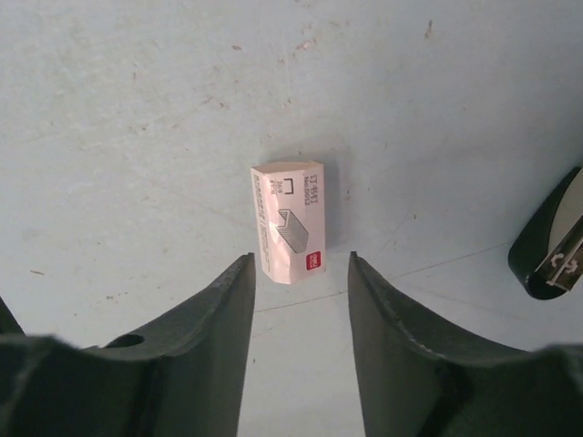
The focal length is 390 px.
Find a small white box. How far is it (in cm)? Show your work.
Pixel: (289, 199)
Opposite edges: (257, 223), (325, 221)
Size in pixels = √((325 - 257)² + (223 - 221)²) = 68 px
True size ≈ 3.1 cm
Distance = focal length × true size / size in pixels = 390 × 3.1 / 68 = 17.8 cm
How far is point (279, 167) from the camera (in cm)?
17.7
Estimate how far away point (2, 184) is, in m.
0.186
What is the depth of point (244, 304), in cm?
11.6
